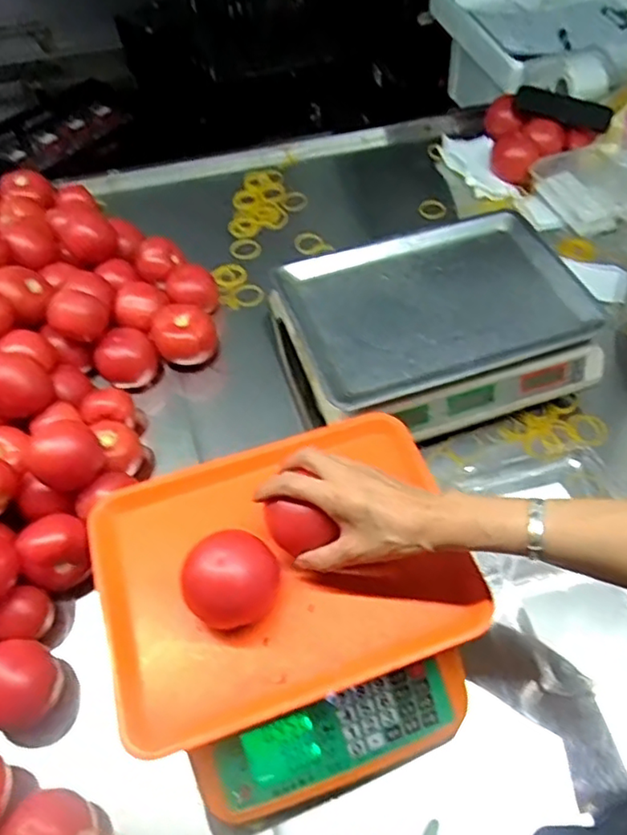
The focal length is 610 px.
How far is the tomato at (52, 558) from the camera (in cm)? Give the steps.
Endpoints: (53, 514), (53, 592)
True size: about 7.8 cm
Size in the image = 592 - 514 = 78 px
Depth = focal length * true size / size in the image = 610 * 7.8 / 78 = 61.0 cm
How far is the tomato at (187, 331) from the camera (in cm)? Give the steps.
Endpoints: (148, 335), (217, 335)
True size: about 8.9 cm
Size in the image = 217 - 148 = 69 px
Depth = focal length * true size / size in the image = 610 * 8.9 / 69 = 78.7 cm
